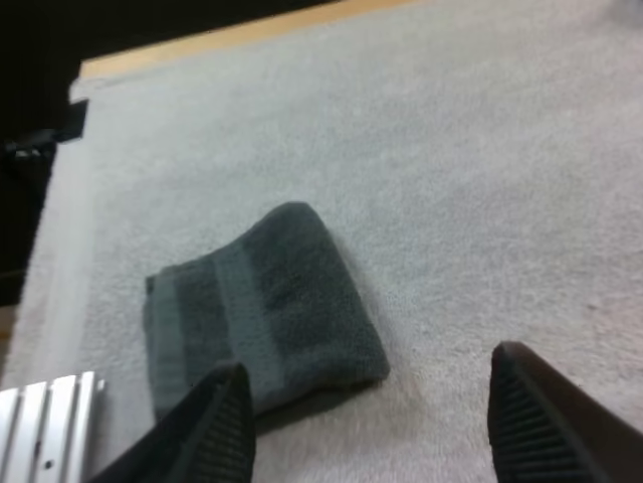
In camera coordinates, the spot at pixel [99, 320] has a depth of four hundred nineteen millimetres.
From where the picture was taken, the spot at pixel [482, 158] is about four hundred forty-five millimetres away.
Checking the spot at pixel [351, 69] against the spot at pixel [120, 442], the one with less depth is the spot at pixel [120, 442].
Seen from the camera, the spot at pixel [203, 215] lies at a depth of four hundred sixty-nine millimetres.
